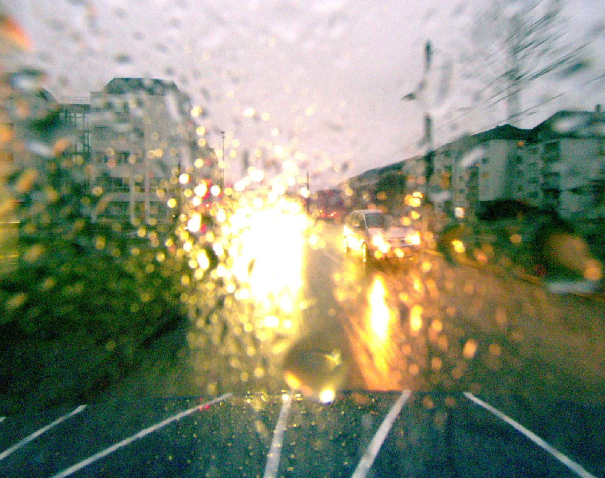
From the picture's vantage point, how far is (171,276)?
26.6 ft

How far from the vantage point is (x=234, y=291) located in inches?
300

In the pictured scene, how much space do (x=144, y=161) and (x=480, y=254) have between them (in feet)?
159

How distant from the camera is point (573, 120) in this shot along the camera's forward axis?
62040mm

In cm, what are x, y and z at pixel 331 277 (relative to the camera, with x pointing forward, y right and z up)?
(918, 72, -99)

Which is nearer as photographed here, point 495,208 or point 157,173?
point 157,173

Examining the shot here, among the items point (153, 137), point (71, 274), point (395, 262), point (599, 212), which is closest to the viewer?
point (71, 274)

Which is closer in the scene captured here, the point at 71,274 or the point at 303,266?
the point at 71,274

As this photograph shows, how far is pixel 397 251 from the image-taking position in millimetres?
11078

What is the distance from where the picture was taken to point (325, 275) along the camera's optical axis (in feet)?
30.5

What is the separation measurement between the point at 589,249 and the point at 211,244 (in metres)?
16.8

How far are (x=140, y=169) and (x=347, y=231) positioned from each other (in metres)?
44.5

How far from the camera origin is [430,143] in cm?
1425

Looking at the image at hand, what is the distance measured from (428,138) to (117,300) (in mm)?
12878

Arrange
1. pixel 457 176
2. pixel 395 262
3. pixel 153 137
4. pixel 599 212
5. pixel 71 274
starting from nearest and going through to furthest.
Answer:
pixel 71 274
pixel 395 262
pixel 153 137
pixel 599 212
pixel 457 176

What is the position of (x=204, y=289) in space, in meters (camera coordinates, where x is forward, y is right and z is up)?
(7.33, -2.11, -1.06)

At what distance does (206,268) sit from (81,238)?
23.8ft

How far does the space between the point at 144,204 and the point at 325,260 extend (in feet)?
163

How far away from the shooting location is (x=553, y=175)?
6118 centimetres

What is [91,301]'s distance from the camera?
580 centimetres

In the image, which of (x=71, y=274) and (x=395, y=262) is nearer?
(x=71, y=274)

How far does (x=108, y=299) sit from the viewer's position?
18.9ft

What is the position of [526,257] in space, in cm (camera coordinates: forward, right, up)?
(1130, 701, -57)
